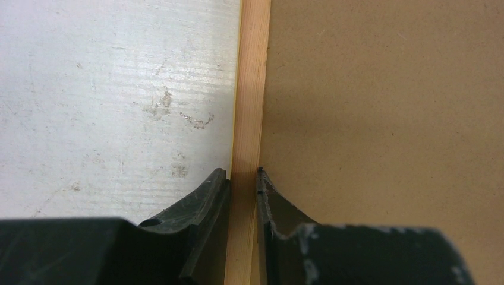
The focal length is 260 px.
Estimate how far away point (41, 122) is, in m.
0.14
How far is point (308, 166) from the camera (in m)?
0.15
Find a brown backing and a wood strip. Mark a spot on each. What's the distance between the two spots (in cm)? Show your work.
Brown backing: at (382, 146), depth: about 15.7 cm
Wood strip: at (254, 25), depth: about 13.9 cm
Offset in the image plane: about 10.3 cm
Depth offset = 15.7 - 13.9 = 1.8 cm
Straight-line distance = sqrt(offset in the image plane^2 + depth offset^2) = sqrt(10.3^2 + 1.8^2) = 10.5 cm
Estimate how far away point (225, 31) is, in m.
0.15
